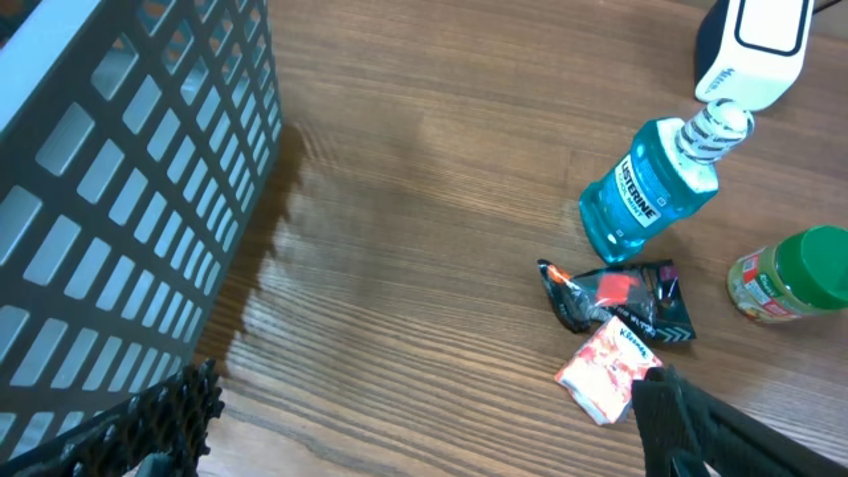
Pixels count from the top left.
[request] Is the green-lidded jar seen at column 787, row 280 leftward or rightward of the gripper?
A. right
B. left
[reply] A
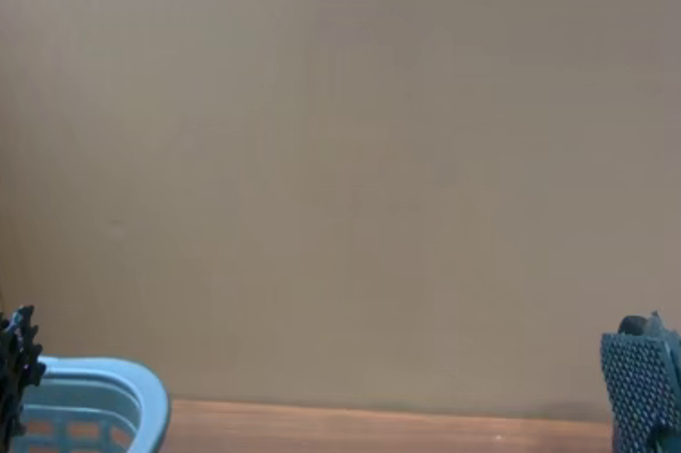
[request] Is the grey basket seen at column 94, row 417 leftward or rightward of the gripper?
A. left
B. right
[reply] A
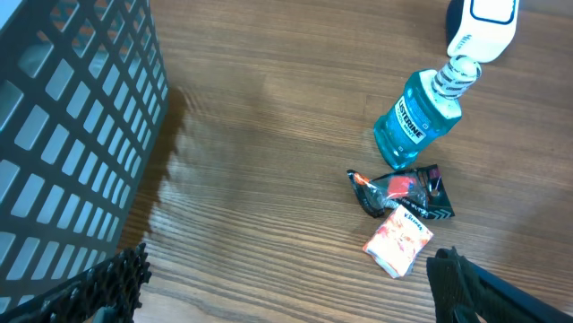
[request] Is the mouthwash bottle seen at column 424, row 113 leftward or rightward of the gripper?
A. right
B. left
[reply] A
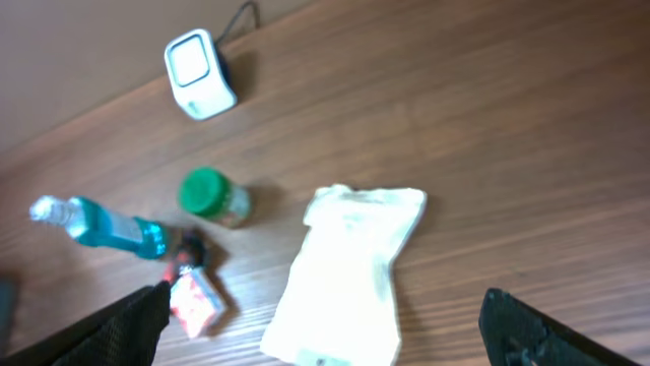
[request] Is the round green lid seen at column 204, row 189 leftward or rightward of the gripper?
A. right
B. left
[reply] B
